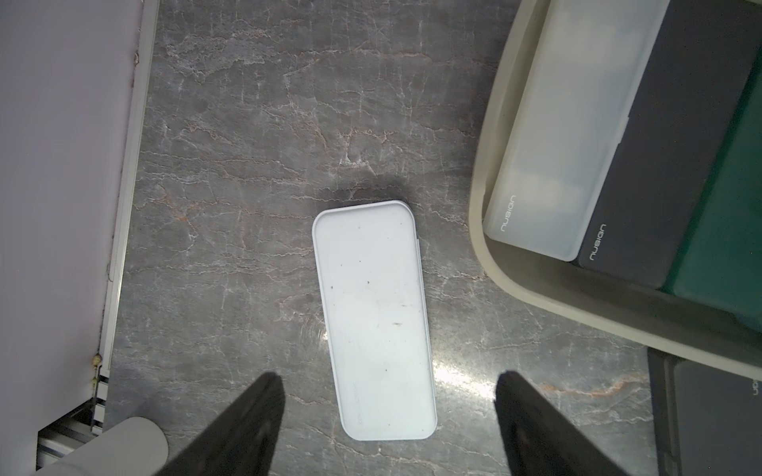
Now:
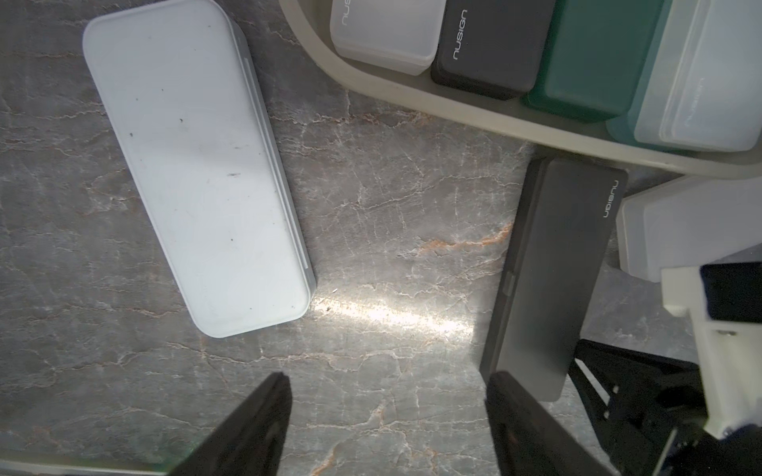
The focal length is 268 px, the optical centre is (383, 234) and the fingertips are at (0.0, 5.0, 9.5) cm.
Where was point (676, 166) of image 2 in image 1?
out of view
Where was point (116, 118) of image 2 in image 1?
[324, 275]
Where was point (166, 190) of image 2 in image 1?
[346, 327]
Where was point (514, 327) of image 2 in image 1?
out of view
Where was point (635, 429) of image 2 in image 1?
out of view
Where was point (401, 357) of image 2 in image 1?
out of view
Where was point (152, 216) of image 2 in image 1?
[331, 342]
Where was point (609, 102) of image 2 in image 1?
[740, 307]
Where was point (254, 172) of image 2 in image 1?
[412, 324]
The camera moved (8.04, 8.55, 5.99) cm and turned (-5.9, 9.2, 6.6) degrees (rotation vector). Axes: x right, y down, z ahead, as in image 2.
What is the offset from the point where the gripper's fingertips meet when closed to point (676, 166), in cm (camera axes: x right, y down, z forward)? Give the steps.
Same point in image 1: out of view, so can't triangulate
Depth by eye ≈ 16.6 cm
Right of the camera ≈ 18.2 cm
Down from the camera ≈ -4.0 cm
Offset = (right, down, depth) - fingertips = (18.2, -4.0, 16.6) - (0.0, 5.0, 9.5) = (18.2, -9.0, 7.1) cm
If I closed now, would that point be between the fingertips? no
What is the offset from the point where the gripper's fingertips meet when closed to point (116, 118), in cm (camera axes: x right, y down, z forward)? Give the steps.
Same point in image 1: (324, 275)
Lens distortion: small
With the camera's turn undone = (324, 275) rotated by (5.9, -9.2, -6.6) degrees = (282, 258)
Shift in x = 282 - 116 = 166 px
Pixels from centre = 282 - 383 = -101 px
Depth = (focal length × move right - pixels from centre × move ahead) / shift = (268 × 8.04 - (-101) × 5.99) / 166 = (2154.72 - (-604.99)) / 166 = 2759.71 / 166 = 16.6 cm
Right of the camera ≈ -16.6 cm
Down from the camera ≈ -6.8 cm
Offset = (right, down, depth) - fingertips = (-16.6, -6.8, 16.6) - (0.0, 5.0, 9.5) = (-16.6, -11.8, 7.1) cm
If I closed now, would that point be between the fingertips? no
